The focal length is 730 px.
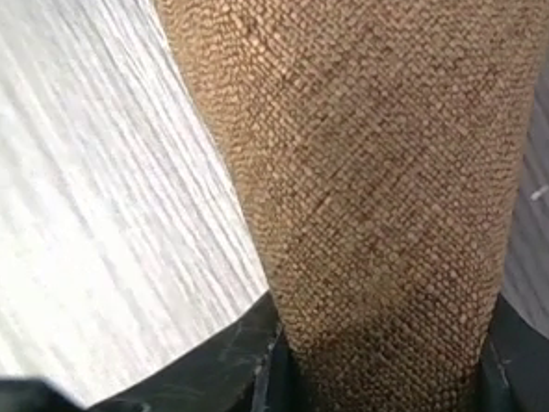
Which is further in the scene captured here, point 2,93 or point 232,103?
point 2,93

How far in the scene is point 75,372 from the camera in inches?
7.78

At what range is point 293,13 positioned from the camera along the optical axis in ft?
0.298

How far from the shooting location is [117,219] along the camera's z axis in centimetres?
17.7

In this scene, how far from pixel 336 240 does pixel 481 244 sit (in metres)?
0.020

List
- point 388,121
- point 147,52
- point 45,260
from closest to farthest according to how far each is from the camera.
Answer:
point 388,121 < point 147,52 < point 45,260

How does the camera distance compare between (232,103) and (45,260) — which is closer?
(232,103)

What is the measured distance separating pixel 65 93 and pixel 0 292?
5.8cm

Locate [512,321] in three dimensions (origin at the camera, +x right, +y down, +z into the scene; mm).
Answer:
(35, 17, 104)

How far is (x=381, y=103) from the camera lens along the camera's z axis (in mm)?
91

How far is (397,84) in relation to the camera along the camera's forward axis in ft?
0.297

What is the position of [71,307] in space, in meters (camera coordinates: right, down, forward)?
(-0.049, 0.025, 0.191)

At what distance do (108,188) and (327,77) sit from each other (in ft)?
0.314

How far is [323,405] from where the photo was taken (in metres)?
0.102

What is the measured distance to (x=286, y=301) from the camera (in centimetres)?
10.4

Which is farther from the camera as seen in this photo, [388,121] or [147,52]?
[147,52]

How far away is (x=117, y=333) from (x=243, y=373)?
10.5 centimetres

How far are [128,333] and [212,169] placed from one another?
0.165 ft

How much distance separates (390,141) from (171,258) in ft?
0.306

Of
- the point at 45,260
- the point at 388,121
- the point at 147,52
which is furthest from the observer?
the point at 45,260

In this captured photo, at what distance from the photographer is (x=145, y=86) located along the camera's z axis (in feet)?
0.537

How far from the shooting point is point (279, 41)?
9.2 centimetres

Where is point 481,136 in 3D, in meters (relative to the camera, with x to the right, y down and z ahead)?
(0.028, -0.009, 0.094)
